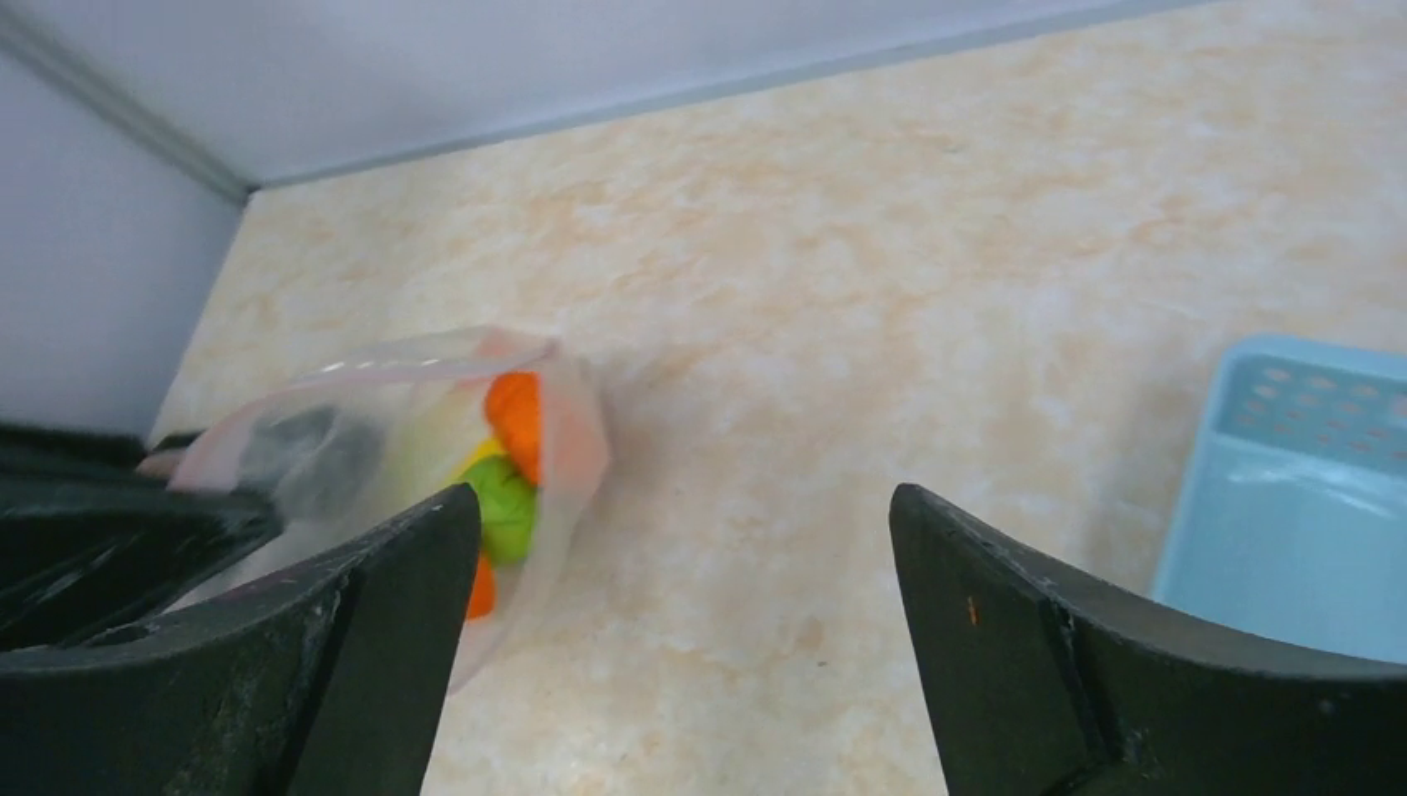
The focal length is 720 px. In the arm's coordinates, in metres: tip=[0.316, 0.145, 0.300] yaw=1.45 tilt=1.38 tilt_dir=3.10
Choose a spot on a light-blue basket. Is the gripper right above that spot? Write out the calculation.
Light-blue basket: at (1281, 564)
Spot straight below the gripper: (886, 678)
Offset right in the picture ≈ 0.193 m
Offset up in the picture ≈ 0.040 m
Picture right, in the arm's axes = (cos(yaw), sin(yaw)) = (cos(1.45), sin(1.45)) = (0.121, 0.993)
Picture up, in the arm's axes = (-sin(yaw), cos(yaw)) = (-0.993, 0.121)
Move = offset right · picture right + offset up · picture up = 0.193 · (0.121, 0.993) + 0.040 · (-0.993, 0.121) = (-0.016, 0.196) m
Target = tip + move = (0.316, 0.145) + (-0.016, 0.196) = (0.300, 0.341) m
Distance to move = √((-0.016)² + 0.196²) = 0.197 m
Lined up (within 0.02 m)? 0.197 ≥ 0.02, so no
